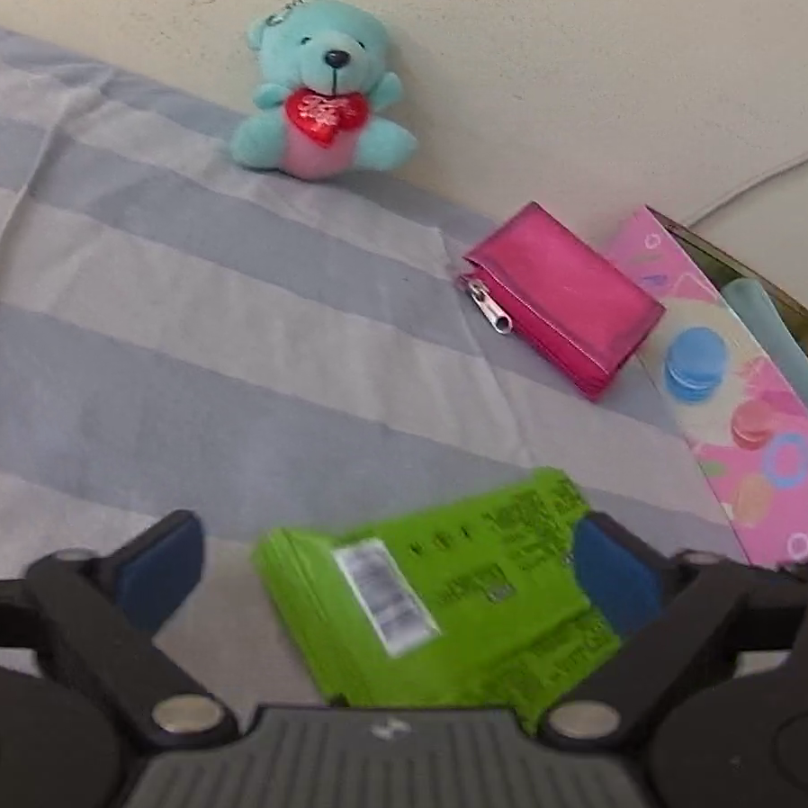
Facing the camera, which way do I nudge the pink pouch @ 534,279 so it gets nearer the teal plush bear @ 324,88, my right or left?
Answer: right
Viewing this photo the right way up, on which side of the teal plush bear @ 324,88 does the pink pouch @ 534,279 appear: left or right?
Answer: right
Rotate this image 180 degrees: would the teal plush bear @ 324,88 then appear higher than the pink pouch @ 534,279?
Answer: no
